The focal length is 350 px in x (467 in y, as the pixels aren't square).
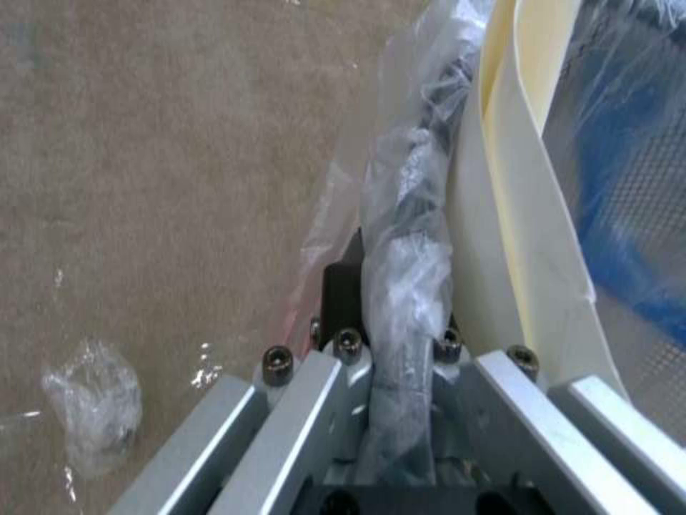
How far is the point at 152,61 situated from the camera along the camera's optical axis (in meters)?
0.59

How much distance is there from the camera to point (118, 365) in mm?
377

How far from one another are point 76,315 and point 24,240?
0.312 ft

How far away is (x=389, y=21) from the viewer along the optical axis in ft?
3.06

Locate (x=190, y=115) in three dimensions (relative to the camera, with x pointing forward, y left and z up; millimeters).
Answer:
(575, 250, 174)

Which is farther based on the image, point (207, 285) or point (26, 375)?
point (207, 285)

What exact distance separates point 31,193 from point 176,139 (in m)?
0.19

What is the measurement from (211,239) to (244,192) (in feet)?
0.27

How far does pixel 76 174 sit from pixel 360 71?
1.888ft

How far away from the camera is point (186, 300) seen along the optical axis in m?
0.47

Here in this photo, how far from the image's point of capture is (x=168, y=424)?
41.4 cm

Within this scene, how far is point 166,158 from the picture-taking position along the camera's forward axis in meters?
0.53

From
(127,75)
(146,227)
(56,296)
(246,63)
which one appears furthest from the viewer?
(246,63)

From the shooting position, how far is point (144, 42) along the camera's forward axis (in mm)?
598

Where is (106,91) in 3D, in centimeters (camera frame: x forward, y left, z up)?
(53.2, 36.1, 18.9)

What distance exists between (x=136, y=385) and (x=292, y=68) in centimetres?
53.3

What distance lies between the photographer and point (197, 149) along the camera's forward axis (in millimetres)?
558

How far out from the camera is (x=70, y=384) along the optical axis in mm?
354

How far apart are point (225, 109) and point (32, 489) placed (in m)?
0.46

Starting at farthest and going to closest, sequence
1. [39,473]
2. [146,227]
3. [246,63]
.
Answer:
[246,63]
[146,227]
[39,473]

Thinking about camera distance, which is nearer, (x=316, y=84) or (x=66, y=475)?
(x=66, y=475)

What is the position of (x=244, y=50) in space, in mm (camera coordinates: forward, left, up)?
(681, 191, 302)

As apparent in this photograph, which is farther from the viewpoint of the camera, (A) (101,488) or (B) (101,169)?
(B) (101,169)
